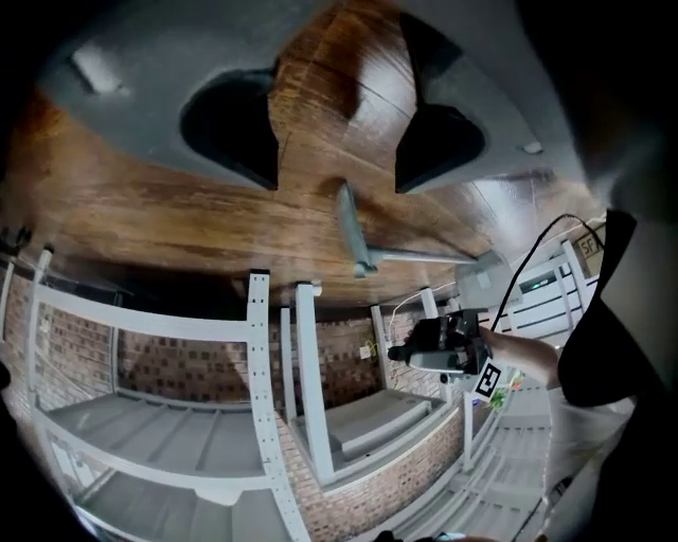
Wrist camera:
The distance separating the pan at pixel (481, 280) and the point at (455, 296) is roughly 56.0 inches.
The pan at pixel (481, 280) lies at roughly 19.4 inches from the camera.
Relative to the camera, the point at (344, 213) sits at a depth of 7.1 inches.
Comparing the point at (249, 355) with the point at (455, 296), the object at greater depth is the point at (455, 296).
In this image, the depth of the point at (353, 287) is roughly 27.0 inches.
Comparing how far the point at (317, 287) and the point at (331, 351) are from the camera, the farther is the point at (331, 351).
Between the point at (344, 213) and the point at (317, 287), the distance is 18.0 inches.
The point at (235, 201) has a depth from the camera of 7.5 inches.
